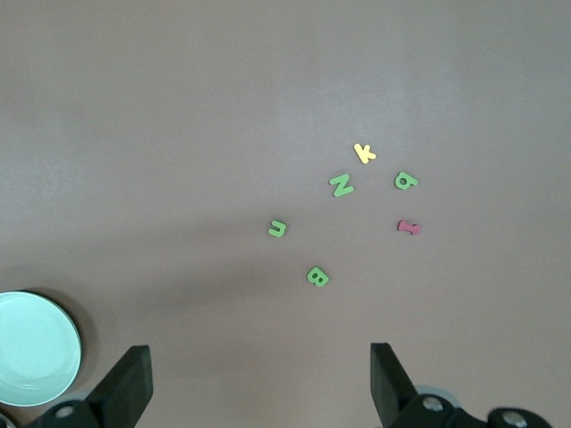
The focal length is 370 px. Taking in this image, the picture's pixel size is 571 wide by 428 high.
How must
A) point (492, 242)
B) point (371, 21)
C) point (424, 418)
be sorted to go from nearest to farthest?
point (424, 418) → point (371, 21) → point (492, 242)

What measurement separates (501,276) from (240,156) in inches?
18.35

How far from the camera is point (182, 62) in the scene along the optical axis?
574 millimetres

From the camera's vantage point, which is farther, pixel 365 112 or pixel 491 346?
pixel 491 346

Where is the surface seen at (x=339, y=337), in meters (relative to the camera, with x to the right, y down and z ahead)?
(0.090, 0.207, 0.623)

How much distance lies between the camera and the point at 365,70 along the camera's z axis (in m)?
0.569

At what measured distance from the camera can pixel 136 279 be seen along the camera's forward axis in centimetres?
61.9

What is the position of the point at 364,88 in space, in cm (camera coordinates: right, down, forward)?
(12.2, -19.3, 57.2)

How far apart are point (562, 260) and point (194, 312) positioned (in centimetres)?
61.0

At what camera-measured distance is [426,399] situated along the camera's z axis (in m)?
0.106

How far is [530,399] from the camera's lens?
0.629 metres

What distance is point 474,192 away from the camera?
588mm

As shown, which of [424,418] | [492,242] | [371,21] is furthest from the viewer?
[492,242]

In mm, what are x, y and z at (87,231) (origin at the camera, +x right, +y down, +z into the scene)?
(-327, 29, 611)

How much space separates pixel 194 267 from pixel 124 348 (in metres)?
0.190

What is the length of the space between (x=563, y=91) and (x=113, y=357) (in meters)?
0.846

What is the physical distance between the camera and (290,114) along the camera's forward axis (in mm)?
580

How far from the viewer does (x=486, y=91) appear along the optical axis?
1.863ft

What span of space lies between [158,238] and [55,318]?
225 millimetres

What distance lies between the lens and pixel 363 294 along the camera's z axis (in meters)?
0.613

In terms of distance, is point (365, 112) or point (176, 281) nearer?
point (365, 112)

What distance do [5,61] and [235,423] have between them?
706mm

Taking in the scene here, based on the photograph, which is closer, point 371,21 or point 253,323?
point 371,21
